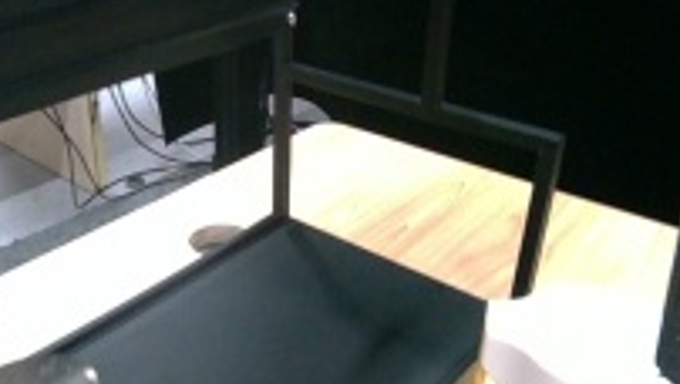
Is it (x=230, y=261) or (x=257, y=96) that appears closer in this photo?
(x=230, y=261)

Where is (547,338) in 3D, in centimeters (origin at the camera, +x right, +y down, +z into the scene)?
(7.9, 5.7, 29.7)

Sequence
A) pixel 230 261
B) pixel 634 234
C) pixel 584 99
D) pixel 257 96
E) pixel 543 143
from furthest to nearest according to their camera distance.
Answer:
pixel 257 96
pixel 584 99
pixel 634 234
pixel 230 261
pixel 543 143

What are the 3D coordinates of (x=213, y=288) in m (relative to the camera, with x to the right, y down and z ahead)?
(-0.086, 0.065, 0.488)

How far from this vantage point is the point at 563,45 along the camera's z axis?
0.98 meters

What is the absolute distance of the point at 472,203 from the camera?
65.2 centimetres

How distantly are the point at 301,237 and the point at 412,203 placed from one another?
13.4 centimetres

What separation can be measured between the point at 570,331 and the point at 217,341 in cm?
21.7

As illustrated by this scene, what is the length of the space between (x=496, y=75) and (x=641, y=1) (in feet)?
0.69

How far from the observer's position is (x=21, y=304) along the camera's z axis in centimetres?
47.9

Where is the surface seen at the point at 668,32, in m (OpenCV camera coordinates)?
(0.372, -0.183, 0.896)

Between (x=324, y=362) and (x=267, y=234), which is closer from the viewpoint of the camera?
(x=324, y=362)

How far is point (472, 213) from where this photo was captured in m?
0.64

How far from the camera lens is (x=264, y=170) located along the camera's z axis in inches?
26.76

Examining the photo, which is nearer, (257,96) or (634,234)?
(634,234)

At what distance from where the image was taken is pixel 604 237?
61.9 centimetres

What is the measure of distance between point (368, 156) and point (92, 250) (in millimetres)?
296

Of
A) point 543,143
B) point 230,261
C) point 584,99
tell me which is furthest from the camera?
point 584,99

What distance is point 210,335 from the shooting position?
1.453 ft

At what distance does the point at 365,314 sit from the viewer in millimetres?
473

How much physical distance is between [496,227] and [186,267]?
0.857 feet

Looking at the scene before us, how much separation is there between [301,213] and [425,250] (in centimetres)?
10.9

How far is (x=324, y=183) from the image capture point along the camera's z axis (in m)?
0.67
